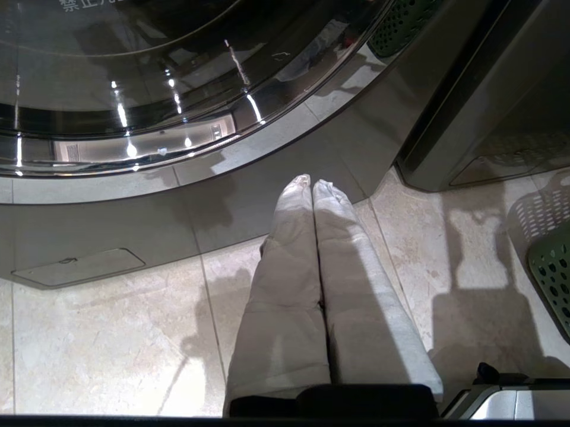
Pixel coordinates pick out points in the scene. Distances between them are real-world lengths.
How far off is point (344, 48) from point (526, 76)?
26.5cm

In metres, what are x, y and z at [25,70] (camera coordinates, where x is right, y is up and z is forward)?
(-0.176, 0.097, 0.258)

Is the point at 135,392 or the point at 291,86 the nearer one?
the point at 291,86

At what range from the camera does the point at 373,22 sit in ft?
0.973

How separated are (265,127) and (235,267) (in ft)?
1.247

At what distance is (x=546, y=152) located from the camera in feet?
2.166

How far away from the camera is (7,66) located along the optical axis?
0.249 metres

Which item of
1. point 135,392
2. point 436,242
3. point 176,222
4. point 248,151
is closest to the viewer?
point 248,151

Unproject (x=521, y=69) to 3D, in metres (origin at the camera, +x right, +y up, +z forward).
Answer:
(0.263, 0.161, 0.437)

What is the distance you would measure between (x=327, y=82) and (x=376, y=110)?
0.112 m

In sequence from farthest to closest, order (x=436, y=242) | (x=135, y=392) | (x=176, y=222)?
(x=436, y=242) > (x=135, y=392) > (x=176, y=222)

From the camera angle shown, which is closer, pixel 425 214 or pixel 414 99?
pixel 414 99

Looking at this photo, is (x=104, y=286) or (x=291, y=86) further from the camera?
(x=104, y=286)

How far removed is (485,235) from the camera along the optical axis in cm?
72.8

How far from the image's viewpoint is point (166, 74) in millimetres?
302

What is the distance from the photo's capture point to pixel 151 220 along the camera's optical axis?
19.19 inches

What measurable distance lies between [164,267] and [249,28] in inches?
19.61

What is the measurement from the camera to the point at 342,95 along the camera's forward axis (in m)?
0.361

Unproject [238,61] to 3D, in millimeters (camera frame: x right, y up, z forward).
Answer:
(-38, 123, 315)

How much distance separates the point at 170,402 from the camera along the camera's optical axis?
0.610m

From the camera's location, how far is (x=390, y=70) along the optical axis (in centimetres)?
36.0

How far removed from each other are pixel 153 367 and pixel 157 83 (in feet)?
1.622

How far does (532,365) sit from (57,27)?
781mm
